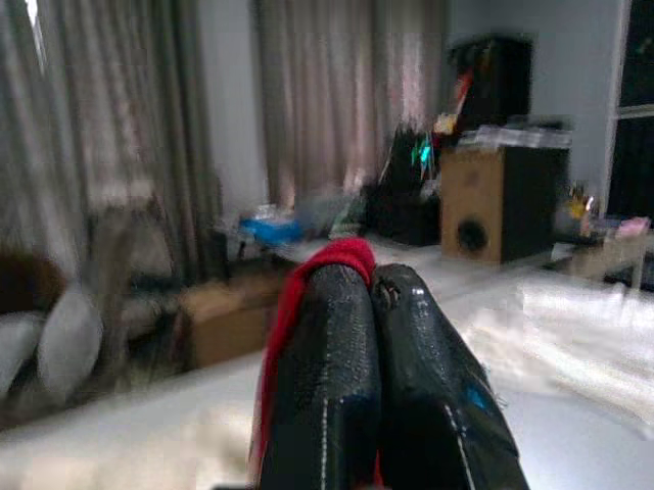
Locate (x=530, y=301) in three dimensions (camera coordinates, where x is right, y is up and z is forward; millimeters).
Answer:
(450, -117, 933)

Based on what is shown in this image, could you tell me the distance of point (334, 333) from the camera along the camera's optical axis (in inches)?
2.55

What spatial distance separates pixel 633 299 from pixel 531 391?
45.5cm

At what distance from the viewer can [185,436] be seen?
553mm

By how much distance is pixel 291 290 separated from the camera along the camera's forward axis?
0.284 ft

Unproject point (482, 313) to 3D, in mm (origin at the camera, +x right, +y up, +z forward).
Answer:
(328, -139, 898)

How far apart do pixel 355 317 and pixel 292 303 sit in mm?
18

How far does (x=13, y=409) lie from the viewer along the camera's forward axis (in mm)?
1031

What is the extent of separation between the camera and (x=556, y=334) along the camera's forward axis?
706mm

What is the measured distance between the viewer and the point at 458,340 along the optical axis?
0.231 feet

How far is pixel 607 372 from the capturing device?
62.1cm

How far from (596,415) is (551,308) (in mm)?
378

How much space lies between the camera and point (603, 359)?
0.633 metres

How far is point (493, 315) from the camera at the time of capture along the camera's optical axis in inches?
34.75

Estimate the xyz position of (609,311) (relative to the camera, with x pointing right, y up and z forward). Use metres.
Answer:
(0.564, -0.126, 0.836)
